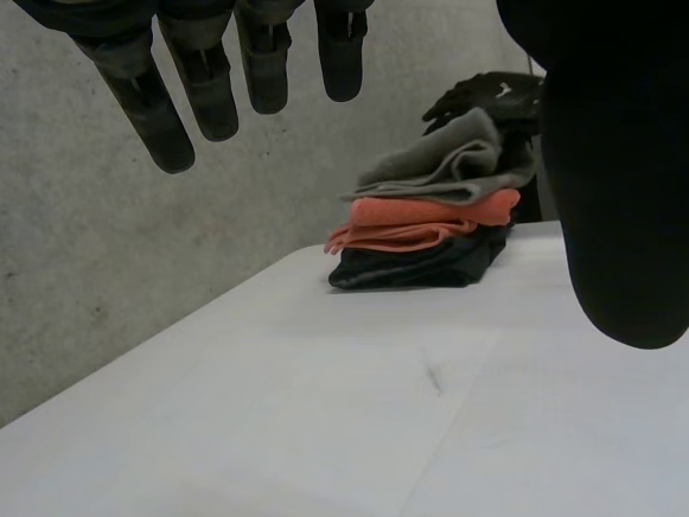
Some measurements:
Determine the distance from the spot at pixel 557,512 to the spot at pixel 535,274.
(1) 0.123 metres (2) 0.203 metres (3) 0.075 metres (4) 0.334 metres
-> 4
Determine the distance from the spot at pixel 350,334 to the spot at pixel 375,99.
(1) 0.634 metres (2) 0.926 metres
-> 2
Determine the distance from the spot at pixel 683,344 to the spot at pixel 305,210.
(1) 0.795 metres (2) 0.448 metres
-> 1
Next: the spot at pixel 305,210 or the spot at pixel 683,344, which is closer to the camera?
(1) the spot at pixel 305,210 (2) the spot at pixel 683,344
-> 2
